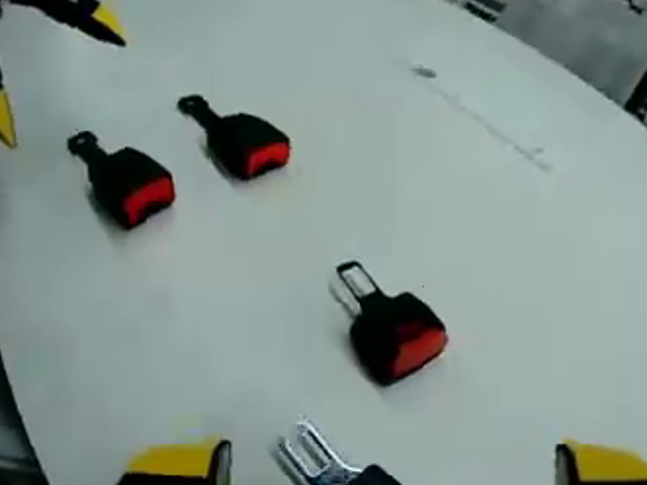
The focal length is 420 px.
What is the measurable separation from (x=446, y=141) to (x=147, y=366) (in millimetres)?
383

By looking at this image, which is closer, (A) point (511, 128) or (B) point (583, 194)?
(B) point (583, 194)

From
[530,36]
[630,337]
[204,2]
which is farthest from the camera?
[530,36]

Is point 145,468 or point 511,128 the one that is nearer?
point 145,468

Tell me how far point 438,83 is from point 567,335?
42.7 centimetres

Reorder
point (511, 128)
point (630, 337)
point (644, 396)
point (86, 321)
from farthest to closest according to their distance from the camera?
point (511, 128) → point (630, 337) → point (644, 396) → point (86, 321)

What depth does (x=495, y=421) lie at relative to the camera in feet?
0.76

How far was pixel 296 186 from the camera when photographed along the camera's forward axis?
350 mm

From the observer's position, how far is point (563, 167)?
18.97 inches

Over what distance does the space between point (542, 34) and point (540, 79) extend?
14.06 inches

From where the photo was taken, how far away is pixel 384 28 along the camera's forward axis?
2.376ft

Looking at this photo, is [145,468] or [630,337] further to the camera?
[630,337]

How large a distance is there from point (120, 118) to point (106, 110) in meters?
0.03

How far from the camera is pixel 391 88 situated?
1.713ft

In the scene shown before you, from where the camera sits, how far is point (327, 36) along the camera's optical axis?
0.63 meters

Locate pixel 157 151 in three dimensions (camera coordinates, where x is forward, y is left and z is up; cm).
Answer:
(35.5, 15.4, 8.4)

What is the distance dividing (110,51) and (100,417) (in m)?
0.51

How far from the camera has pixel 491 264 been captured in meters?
0.33

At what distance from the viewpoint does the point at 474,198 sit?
1.263 feet

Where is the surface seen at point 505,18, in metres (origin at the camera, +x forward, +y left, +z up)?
(1.024, -0.518, 0.683)

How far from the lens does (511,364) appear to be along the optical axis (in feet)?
0.86

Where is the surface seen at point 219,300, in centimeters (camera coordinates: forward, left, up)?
(26.3, 6.8, -3.7)

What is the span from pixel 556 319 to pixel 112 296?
0.34 meters
